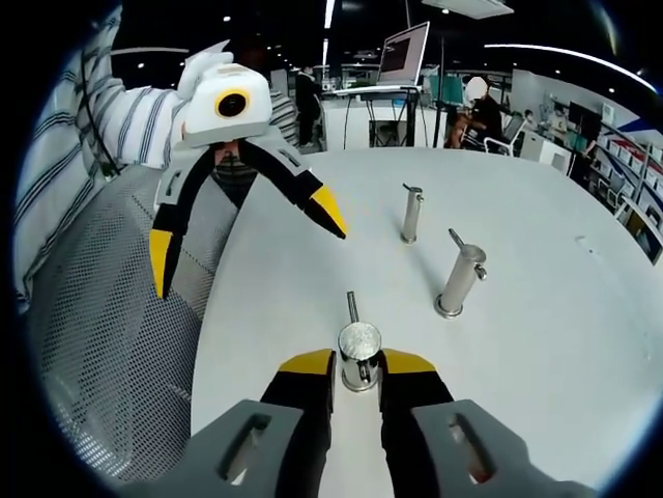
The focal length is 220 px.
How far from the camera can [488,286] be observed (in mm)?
187

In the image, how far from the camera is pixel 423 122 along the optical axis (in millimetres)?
1672

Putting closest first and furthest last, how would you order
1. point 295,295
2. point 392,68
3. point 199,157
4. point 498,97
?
point 199,157 < point 295,295 < point 392,68 < point 498,97

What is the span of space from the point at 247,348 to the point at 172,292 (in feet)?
0.406

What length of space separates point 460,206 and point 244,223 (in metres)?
0.322

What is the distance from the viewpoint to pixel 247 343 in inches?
6.21

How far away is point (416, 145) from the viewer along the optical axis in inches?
72.21

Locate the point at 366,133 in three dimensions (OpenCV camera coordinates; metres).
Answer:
(0.191, -1.131, 1.837)

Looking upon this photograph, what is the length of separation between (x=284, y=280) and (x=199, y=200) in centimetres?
19.6

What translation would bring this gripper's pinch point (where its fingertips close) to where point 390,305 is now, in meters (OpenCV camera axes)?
(0.034, -0.018, 0.057)

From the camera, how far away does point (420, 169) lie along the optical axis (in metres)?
0.413

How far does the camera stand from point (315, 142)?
3.521 meters

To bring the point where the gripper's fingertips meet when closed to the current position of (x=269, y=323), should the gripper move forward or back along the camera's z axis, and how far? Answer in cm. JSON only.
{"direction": "forward", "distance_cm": 4.8}

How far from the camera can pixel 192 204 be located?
0.476ft

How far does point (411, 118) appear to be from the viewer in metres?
0.707

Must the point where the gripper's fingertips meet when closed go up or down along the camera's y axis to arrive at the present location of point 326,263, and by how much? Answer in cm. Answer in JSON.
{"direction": "up", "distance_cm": 5.3}

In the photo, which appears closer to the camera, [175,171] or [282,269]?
[175,171]

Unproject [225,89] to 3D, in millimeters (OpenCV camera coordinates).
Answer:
(-87, -118, 107)

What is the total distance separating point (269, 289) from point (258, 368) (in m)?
0.079

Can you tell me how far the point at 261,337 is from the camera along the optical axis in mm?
163

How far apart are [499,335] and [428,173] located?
33.9cm

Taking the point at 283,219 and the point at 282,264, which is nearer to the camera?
the point at 282,264

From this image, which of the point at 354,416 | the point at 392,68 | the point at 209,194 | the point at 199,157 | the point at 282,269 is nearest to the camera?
the point at 354,416

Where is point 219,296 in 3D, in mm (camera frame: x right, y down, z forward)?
(-130, 43, 196)

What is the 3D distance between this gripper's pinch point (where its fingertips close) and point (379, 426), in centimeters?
5.6

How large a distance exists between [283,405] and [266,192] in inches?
14.20
